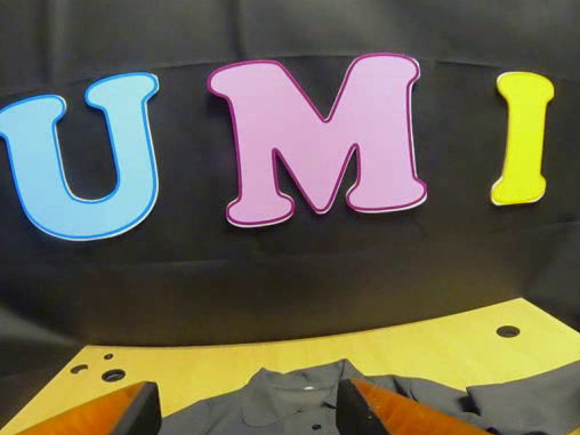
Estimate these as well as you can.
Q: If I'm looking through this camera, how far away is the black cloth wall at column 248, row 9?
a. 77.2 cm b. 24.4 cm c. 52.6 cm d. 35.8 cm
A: c.
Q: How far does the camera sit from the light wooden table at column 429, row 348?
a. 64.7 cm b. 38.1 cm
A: a.
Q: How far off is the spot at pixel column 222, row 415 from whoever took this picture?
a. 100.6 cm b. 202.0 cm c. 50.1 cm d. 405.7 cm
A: c.
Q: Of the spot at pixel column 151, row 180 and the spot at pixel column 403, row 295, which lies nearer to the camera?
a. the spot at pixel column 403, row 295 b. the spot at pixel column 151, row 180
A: b.
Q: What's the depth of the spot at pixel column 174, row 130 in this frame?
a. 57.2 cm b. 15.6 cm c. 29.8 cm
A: a.
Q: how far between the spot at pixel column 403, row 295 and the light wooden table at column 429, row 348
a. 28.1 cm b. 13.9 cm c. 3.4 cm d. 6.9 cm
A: b.
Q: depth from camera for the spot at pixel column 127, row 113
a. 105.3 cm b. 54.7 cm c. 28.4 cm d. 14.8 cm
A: b.
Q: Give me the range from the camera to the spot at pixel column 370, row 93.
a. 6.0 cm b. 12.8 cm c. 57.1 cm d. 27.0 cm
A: c.
